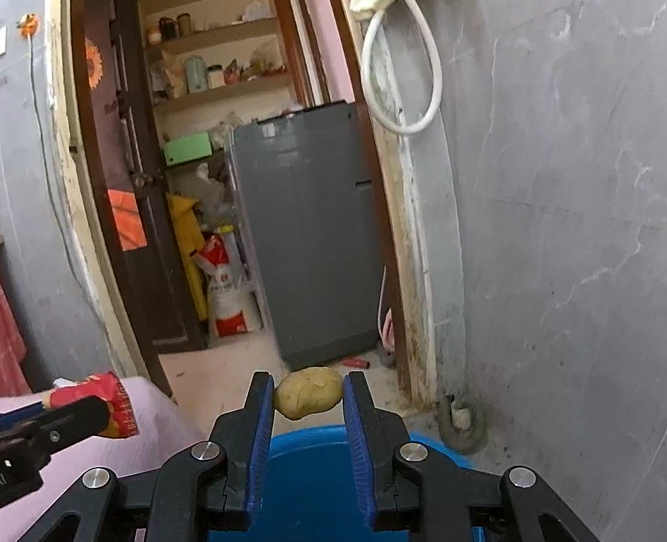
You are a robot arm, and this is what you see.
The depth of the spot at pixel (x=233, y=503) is 6.3 cm.
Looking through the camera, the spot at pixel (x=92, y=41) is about 112.5 cm away.
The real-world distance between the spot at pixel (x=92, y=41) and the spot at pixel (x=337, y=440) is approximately 181.3 cm.
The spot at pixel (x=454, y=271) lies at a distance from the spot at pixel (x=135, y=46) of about 163.2 cm.
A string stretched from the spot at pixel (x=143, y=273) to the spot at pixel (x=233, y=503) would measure 158.6 cm.
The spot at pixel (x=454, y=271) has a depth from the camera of 84.1 cm.
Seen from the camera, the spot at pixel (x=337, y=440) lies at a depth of 34.3 cm.
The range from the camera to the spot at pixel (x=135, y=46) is 125.5 cm.
